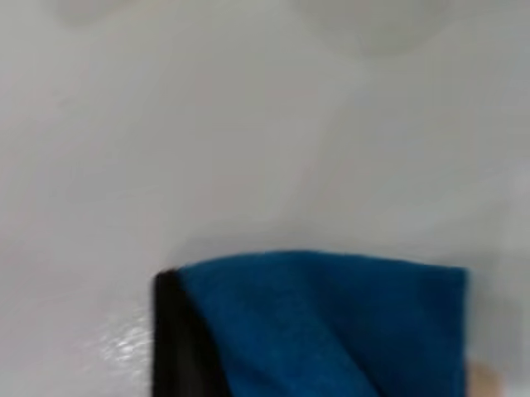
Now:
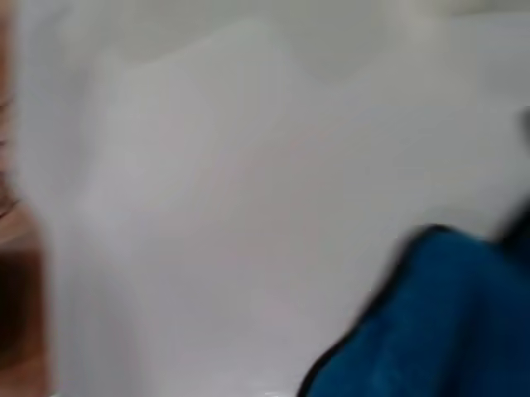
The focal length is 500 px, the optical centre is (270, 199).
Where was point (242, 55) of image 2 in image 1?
out of view
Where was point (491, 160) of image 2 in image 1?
[293, 128]
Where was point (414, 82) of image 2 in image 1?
[217, 37]
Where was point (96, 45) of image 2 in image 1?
out of view
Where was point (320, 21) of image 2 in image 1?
out of view
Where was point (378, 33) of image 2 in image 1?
out of view
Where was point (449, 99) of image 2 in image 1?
[252, 60]
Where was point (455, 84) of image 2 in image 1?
[258, 43]
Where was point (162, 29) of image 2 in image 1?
out of view
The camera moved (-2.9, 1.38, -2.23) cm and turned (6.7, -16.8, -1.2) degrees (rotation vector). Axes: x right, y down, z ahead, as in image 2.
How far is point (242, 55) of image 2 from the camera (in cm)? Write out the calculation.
Same point in image 1: out of view, so can't triangulate
Depth by eye ≈ 31.3 cm
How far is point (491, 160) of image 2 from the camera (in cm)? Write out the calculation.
Same point in image 1: (293, 128)
Lens distortion: small
Corrected for the turn = (293, 128) rotated by (-6.7, 16.8, 1.2) degrees = (447, 187)
Shift in x = 447 - 491 = -44 px
Pixels from centre = 447 - 270 = 177 px
Depth = (focal length × move right - pixels from centre × move ahead) / shift = (500 × (-2.9) - 177 × (-2.23)) / (-44) = (-1450 - (-394.71)) / (-44) = -1055.29 / (-44) = 24.0 cm
